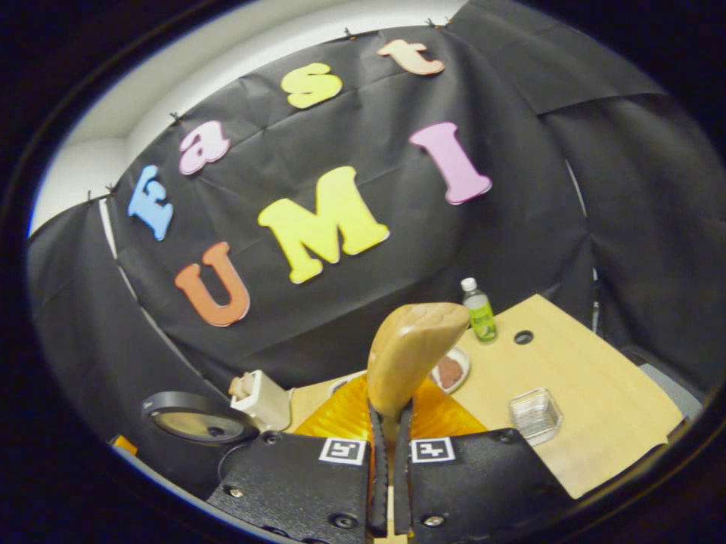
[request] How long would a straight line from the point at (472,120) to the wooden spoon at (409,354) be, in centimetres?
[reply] 90.6 centimetres
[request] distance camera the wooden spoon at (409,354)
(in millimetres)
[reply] 80 millimetres
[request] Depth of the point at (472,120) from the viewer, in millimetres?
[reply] 617 millimetres
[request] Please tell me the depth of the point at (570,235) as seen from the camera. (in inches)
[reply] 26.7 inches
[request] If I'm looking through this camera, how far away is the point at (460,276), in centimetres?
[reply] 75.5 centimetres
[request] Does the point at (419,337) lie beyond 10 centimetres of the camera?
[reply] No
